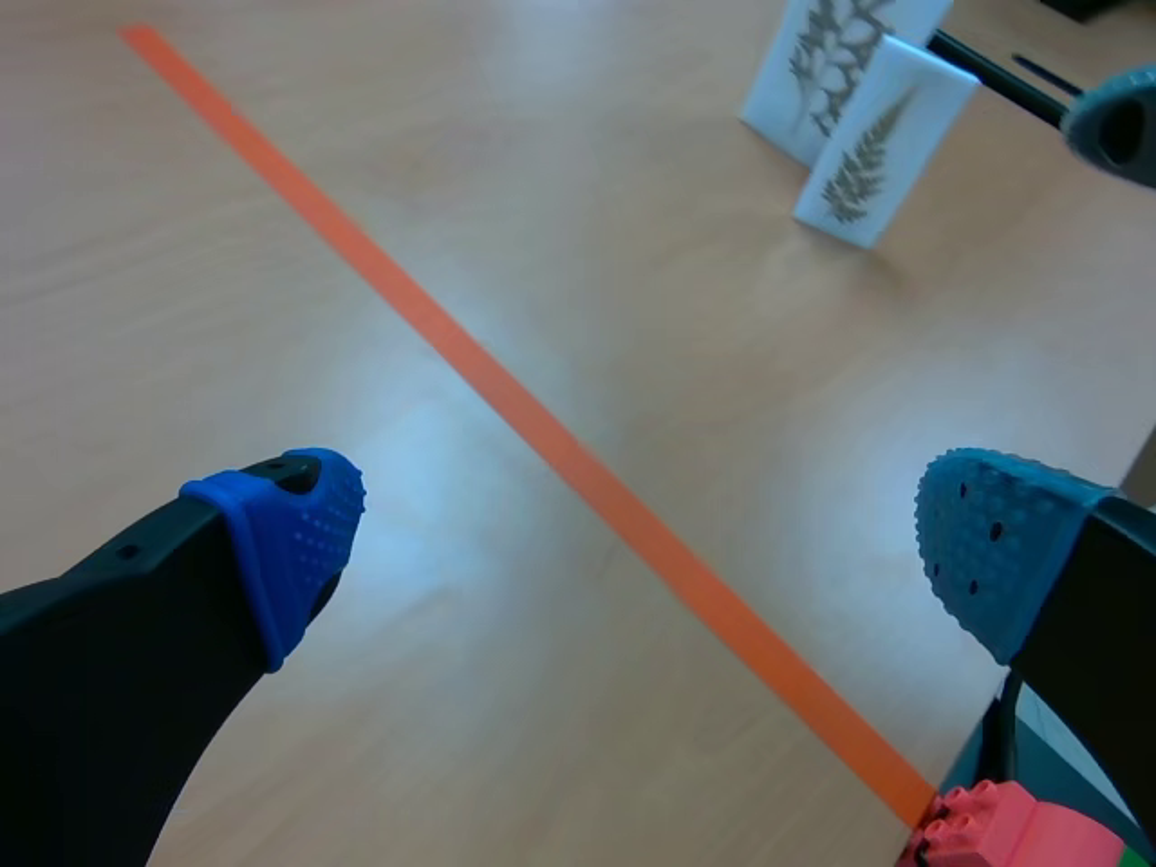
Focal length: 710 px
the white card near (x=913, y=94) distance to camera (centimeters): 39
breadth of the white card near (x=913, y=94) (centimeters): 6
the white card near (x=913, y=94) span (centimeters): 11
